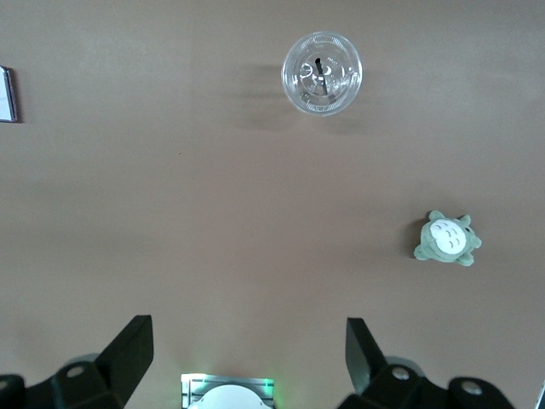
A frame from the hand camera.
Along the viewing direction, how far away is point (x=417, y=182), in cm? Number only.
58.1
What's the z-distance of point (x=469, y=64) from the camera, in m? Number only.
0.530
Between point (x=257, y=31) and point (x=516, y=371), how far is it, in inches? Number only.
32.9
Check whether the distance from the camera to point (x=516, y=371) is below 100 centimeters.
Yep
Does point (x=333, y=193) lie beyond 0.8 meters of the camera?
Nope
